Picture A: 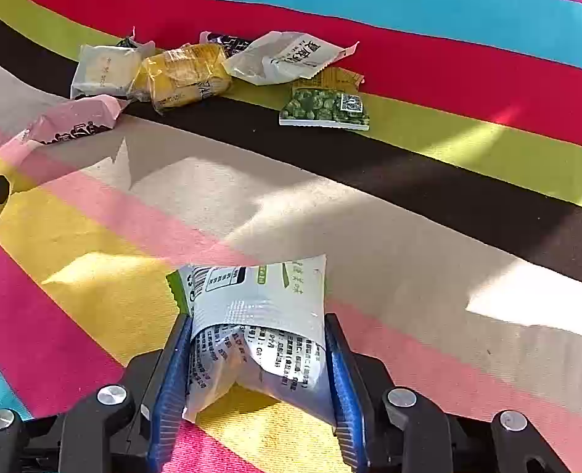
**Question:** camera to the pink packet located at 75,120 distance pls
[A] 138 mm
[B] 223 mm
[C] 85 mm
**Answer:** B

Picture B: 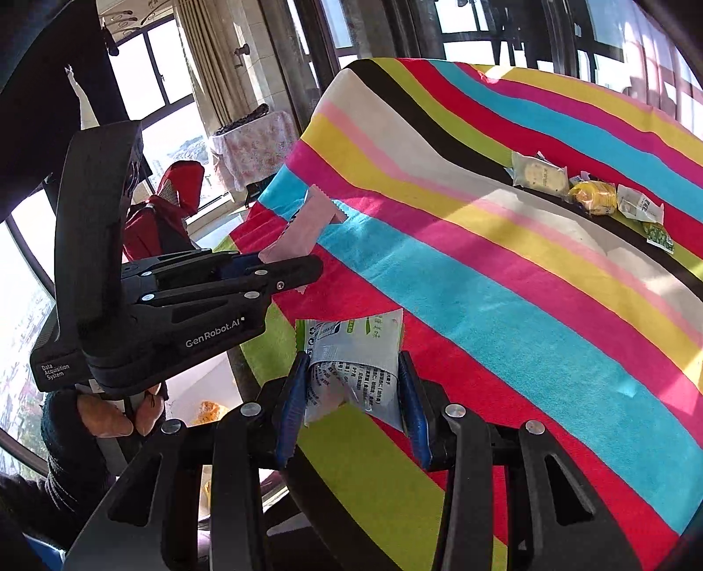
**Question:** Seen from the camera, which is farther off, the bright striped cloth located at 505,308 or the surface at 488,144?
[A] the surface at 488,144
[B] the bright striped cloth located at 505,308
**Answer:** A

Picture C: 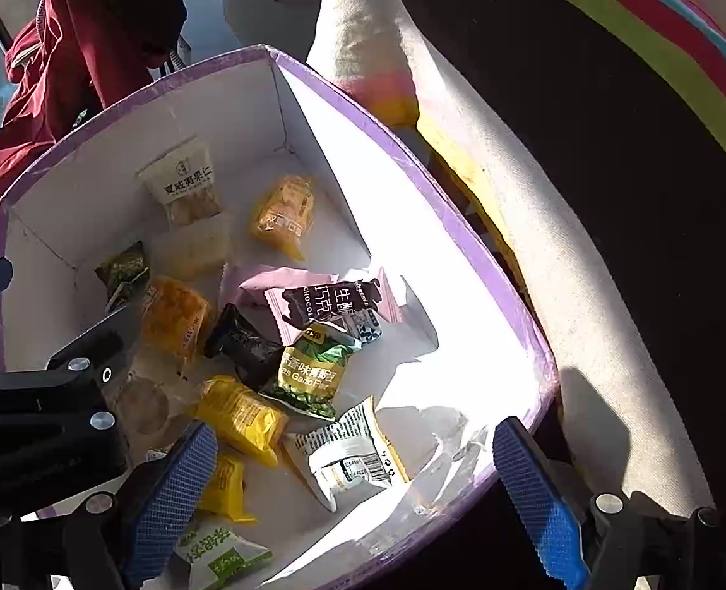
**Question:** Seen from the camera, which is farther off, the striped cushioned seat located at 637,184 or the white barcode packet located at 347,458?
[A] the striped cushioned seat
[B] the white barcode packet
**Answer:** B

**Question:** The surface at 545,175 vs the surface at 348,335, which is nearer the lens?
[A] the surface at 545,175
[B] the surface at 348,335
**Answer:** A

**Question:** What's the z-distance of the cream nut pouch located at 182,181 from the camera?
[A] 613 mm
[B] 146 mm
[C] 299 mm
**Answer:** C

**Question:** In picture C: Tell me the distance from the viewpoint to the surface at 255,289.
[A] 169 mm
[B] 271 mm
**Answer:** B

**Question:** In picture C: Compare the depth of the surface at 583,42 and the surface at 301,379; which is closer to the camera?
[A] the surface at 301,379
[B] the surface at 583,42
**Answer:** B

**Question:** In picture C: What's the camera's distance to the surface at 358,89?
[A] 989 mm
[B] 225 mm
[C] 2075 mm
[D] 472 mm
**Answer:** B

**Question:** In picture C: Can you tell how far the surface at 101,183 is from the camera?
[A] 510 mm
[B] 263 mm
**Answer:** B

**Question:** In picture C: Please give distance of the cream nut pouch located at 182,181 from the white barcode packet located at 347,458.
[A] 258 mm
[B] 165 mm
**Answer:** A

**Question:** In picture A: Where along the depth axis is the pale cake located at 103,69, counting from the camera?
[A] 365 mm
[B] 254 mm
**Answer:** B

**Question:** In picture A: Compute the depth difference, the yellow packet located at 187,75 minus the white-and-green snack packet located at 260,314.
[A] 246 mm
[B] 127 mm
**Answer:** B

